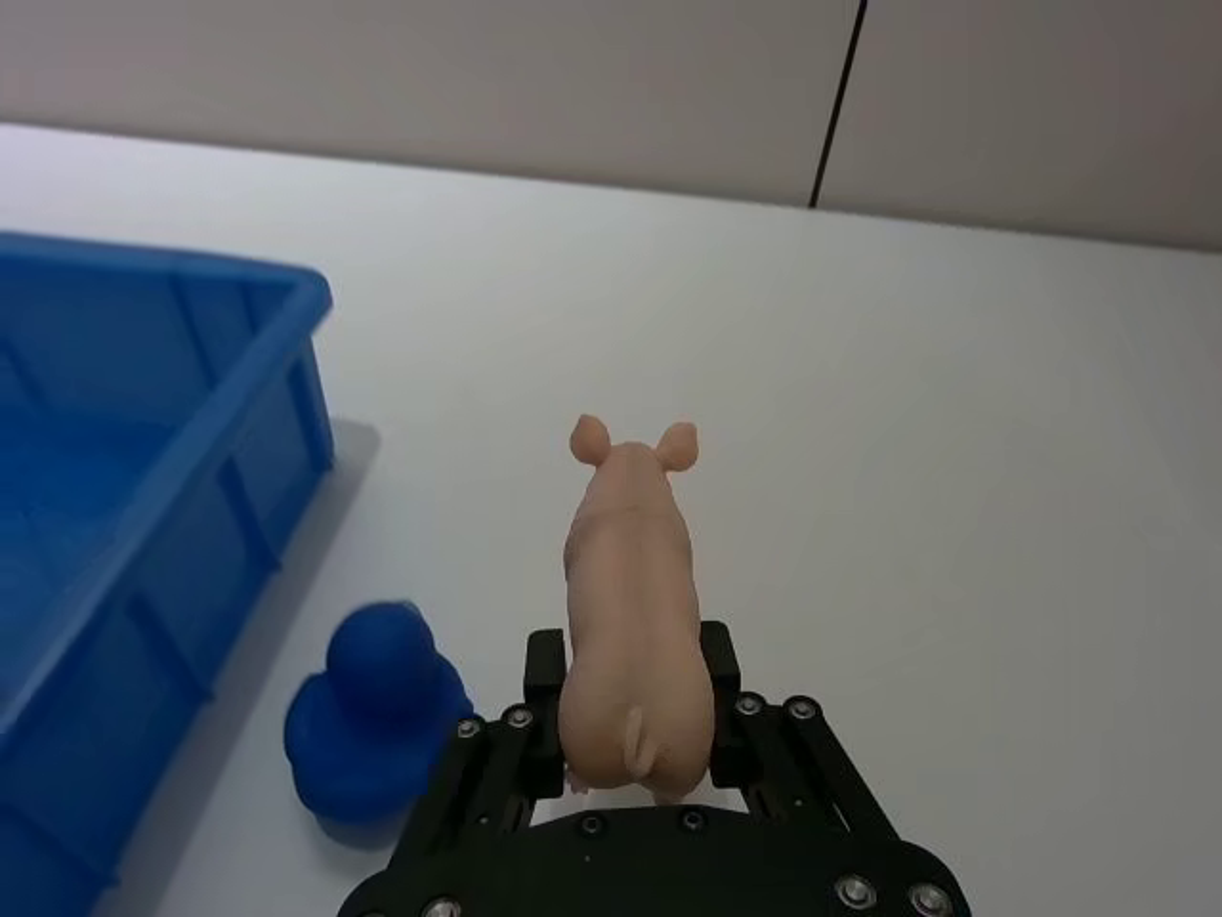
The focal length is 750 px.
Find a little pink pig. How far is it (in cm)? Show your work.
Location: (631, 575)
Edges: (568, 606), (697, 610)
Apparent size = sqrt((697 - 568)^2 + (610 - 606)^2) = 129 px
Real size: about 2.6 cm
Depth = focal length * real size / apparent size = 750 * 2.6 / 129 = 15.1 cm
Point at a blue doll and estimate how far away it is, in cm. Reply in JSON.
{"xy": [373, 709], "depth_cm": 17.8}
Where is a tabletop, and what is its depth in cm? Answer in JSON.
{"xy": [955, 383], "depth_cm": 34.8}
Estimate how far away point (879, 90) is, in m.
0.427
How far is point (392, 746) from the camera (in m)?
0.181
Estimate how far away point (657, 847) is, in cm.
10.6
